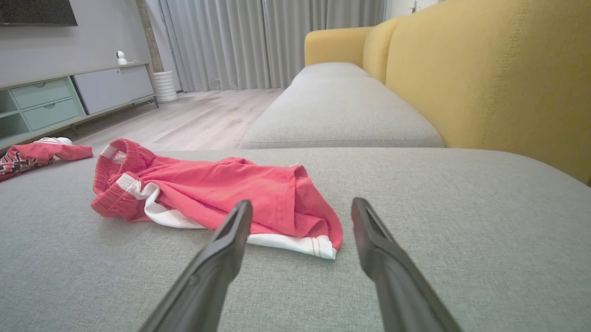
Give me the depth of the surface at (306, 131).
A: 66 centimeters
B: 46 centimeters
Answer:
A
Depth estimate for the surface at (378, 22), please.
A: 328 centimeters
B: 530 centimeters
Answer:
A
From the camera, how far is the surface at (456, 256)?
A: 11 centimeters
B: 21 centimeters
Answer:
B
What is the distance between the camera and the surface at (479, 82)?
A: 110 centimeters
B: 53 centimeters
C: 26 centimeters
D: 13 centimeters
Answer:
B
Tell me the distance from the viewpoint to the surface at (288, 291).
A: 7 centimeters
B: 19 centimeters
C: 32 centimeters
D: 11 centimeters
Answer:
B
